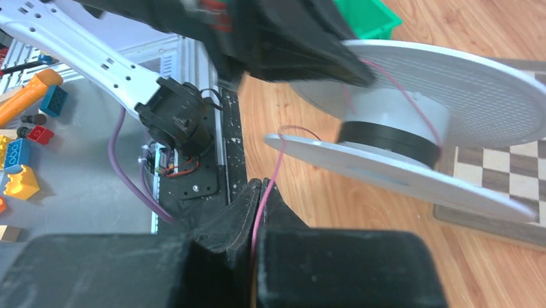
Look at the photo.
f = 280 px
What's the z-distance of the point at (493, 120) from the camera in cm? Leave out the unit. 18.0
Measure how far the point at (493, 120) and the point at (526, 193) are from each other. In cm, please. Leave out the unit. 25.4
Depth estimate for the point at (467, 261), please. In cm, please. Leave out the unit. 34.8
Can you tell how far the point at (371, 88) is from the camera in cm? Leave out the unit. 19.9
Distance from the point at (371, 88) to the point at (71, 98) in cm? Leave out the unit. 67.6
So how far away from us is the point at (402, 221) in this picture in cm? Leave out the unit. 38.3
From the camera, how far is the point at (526, 193) in cm? Leave out the unit. 34.6
Of the two, the point at (71, 98) and the point at (202, 134), which is closest to the camera? point at (202, 134)
